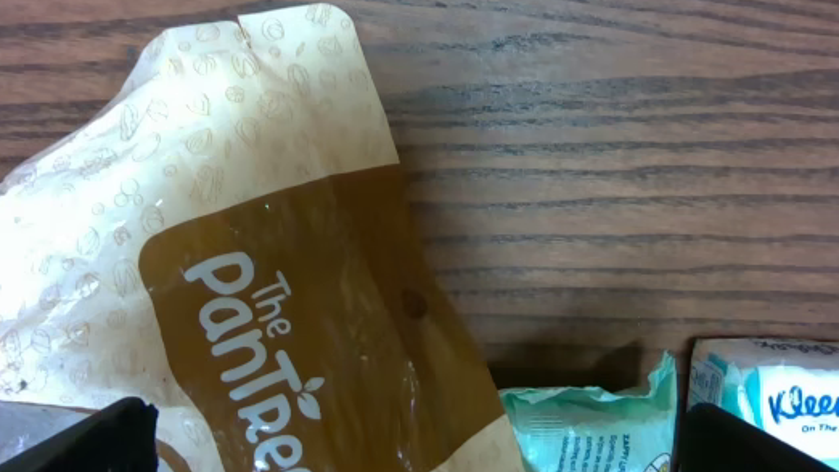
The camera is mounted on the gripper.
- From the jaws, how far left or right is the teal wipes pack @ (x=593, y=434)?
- right by 4.1 cm
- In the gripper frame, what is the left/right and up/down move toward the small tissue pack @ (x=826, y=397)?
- right by 10.4 cm and down by 2.4 cm
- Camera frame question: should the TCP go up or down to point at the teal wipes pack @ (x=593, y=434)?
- down
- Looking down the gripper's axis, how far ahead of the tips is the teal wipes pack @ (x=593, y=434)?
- 2.6 cm
